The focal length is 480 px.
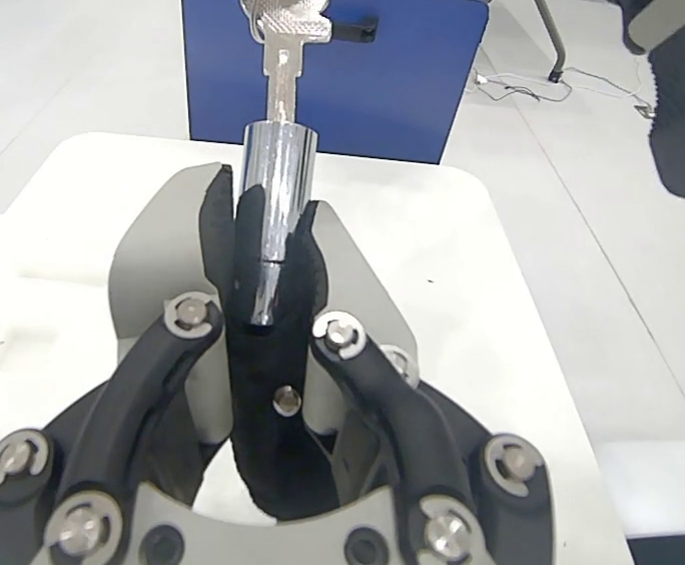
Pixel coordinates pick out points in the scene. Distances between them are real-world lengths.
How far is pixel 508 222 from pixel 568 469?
1.313 metres

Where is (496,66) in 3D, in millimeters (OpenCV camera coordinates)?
(800, -1109, 2462)

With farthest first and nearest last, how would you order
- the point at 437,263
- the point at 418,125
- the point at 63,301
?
1. the point at 418,125
2. the point at 437,263
3. the point at 63,301

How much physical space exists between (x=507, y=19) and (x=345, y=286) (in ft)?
11.450

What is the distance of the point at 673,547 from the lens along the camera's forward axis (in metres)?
0.676

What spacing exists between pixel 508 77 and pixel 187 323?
105.01 inches

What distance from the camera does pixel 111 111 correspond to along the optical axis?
66.75 inches

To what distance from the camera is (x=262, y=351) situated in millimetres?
111

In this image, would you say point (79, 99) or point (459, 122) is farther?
point (459, 122)

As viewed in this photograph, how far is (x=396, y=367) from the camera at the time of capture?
0.090 m

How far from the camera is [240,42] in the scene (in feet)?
2.045

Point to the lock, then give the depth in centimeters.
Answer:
(276, 180), 11.9 centimeters

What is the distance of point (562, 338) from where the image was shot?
1.349m

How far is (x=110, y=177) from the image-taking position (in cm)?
57.1

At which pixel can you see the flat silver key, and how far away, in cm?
(288, 27), 12.4 cm

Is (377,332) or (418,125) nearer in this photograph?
(377,332)

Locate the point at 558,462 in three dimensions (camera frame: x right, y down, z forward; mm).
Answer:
(170, 141, 426)

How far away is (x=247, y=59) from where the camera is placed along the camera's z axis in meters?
0.640

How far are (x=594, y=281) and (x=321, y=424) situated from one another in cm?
159.2
